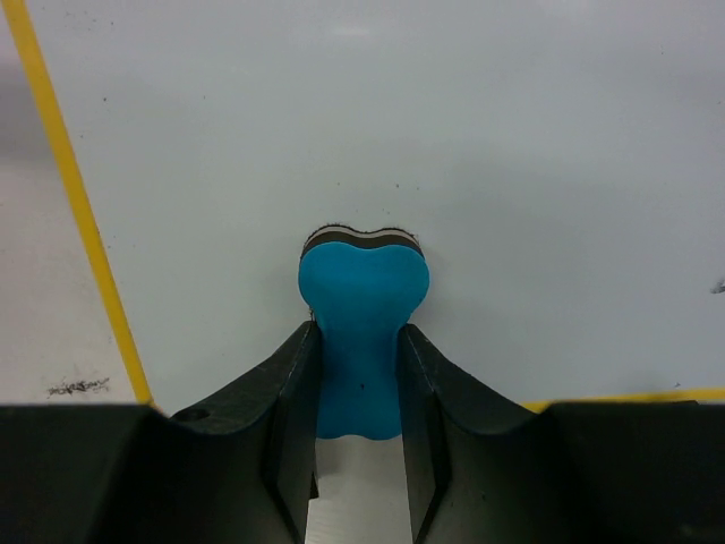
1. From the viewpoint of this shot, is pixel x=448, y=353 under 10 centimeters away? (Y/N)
N
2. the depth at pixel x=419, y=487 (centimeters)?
8.7 centimeters
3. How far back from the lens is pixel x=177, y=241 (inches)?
8.9 inches
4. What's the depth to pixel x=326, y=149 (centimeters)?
23.7 centimeters
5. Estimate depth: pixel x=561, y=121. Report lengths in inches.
9.4 inches
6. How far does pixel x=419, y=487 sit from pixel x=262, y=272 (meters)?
0.150 meters
